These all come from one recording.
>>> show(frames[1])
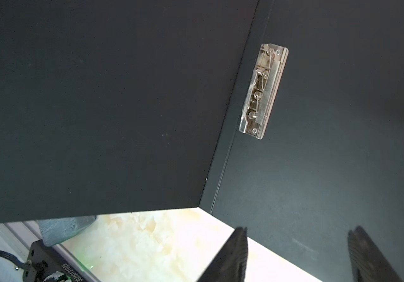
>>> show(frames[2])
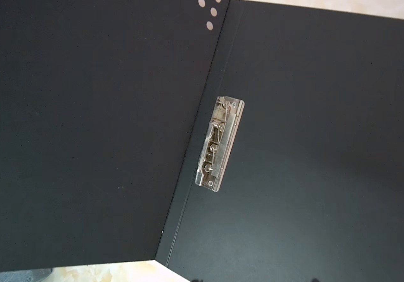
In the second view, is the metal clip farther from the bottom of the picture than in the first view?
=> no
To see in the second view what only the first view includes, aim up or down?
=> down
